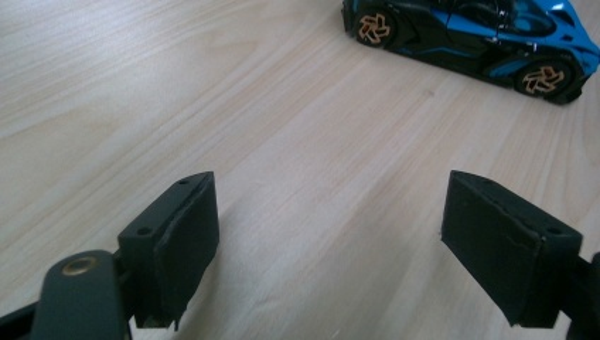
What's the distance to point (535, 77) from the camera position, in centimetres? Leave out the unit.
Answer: 15.8
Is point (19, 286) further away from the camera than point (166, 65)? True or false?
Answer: false
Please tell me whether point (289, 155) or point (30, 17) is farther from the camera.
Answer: point (30, 17)
